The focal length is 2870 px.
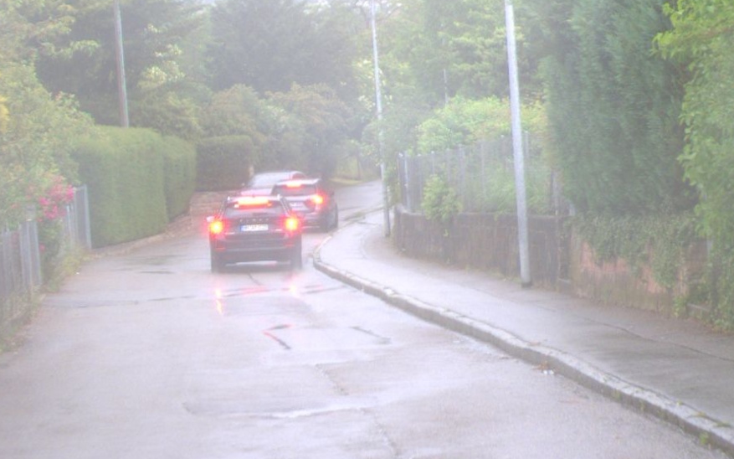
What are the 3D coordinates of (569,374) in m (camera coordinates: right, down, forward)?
(1.62, 1.15, 22.94)

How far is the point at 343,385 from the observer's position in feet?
76.1

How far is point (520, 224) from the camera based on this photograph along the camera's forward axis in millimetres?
41043

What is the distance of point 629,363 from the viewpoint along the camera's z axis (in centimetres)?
2200

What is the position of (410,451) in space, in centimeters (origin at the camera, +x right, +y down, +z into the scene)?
(26, 132, 1717)

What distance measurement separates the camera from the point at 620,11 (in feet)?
90.0

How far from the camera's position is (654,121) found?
27.1m

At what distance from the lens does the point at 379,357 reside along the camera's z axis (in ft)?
87.1

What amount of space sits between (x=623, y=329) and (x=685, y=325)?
62 centimetres

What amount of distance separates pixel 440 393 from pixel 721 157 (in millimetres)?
3159

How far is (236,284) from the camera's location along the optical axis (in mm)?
54461

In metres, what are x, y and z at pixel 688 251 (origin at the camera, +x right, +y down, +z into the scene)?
(3.04, 0.21, 27.05)

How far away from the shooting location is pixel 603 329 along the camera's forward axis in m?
26.8

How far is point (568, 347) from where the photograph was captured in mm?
24787
